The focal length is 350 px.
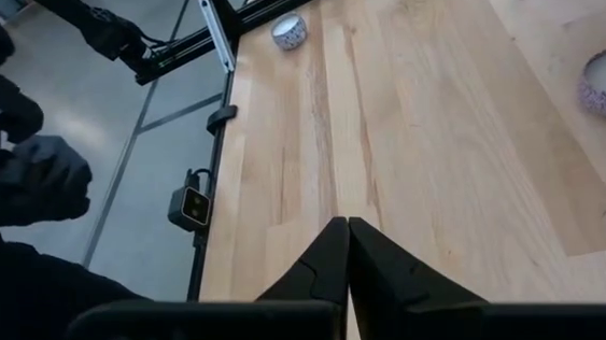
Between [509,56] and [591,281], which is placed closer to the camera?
[591,281]

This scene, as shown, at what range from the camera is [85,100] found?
347.3 centimetres

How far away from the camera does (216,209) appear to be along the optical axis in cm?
48.3

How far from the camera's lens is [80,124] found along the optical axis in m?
3.199

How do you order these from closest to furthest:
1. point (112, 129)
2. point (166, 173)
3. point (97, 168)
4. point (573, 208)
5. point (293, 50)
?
point (573, 208)
point (293, 50)
point (166, 173)
point (97, 168)
point (112, 129)

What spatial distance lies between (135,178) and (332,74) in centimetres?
210.0

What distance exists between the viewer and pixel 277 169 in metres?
0.468

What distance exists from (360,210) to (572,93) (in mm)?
237

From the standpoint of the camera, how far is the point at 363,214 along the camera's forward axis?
0.370 m

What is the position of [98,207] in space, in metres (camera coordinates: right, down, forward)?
(-1.349, 0.246, 2.306)

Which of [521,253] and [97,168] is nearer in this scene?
[521,253]

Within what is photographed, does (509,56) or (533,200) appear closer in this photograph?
(533,200)

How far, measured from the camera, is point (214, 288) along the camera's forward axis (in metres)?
0.413

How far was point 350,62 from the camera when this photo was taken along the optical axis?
1.690 feet

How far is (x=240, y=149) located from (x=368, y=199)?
0.771 ft

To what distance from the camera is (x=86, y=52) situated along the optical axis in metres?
4.245

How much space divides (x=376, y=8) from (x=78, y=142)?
10.486ft

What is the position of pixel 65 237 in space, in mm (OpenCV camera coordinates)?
(-1567, 444, 2300)

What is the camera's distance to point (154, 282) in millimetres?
1691

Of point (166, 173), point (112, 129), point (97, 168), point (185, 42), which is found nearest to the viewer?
point (185, 42)

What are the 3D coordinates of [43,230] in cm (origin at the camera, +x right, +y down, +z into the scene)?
(-183.1, 43.0, 246.7)

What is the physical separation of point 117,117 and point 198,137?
1.167 meters

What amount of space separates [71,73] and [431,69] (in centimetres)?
473.7
